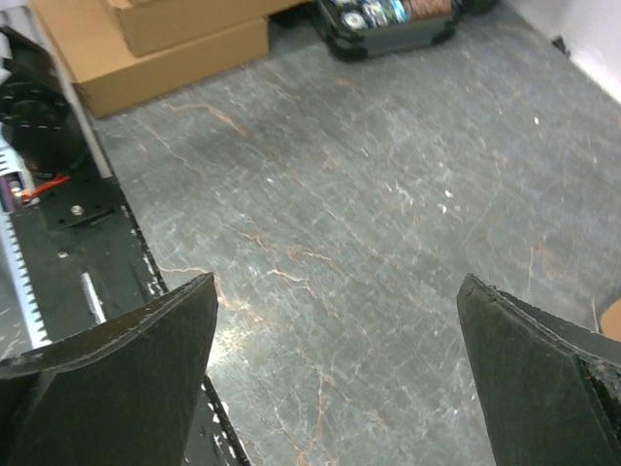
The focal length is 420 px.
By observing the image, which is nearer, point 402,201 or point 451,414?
point 451,414

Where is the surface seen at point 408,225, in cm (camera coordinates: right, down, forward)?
(12.0, -0.9, 50.2)

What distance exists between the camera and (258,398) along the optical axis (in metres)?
0.41

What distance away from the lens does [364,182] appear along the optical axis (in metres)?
0.53

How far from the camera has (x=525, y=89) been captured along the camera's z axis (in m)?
0.62

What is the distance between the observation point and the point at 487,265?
48.0 cm

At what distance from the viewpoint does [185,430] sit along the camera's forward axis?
12.1cm

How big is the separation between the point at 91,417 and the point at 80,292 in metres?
0.43

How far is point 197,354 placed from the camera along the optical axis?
129 mm

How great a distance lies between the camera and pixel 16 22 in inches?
25.36

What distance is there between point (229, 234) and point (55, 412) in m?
0.43

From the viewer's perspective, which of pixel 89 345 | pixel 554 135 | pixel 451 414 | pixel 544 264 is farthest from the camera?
pixel 554 135

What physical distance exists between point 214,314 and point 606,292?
0.50m

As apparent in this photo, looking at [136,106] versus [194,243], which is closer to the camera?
[194,243]

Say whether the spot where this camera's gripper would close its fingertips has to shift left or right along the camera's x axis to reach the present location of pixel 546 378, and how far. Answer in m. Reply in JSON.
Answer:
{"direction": "right", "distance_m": 0.038}

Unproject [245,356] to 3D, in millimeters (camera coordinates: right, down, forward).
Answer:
(-64, 125, 428)

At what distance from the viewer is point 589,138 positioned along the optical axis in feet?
1.89

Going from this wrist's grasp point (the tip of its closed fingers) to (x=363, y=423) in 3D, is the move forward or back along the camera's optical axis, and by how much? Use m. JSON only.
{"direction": "forward", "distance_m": 0.251}

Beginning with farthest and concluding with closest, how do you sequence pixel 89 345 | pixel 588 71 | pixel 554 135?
pixel 588 71, pixel 554 135, pixel 89 345

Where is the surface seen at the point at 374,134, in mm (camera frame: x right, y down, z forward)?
(87, -134, 567)

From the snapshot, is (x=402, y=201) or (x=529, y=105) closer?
(x=402, y=201)

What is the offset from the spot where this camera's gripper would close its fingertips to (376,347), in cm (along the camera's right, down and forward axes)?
(6.0, 10.2, 28.6)

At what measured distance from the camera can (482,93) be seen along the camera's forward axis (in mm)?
611

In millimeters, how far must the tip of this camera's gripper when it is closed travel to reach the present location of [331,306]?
312

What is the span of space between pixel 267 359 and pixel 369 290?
0.430 feet

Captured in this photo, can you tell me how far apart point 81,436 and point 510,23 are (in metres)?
0.82

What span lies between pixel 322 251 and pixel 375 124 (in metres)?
0.21
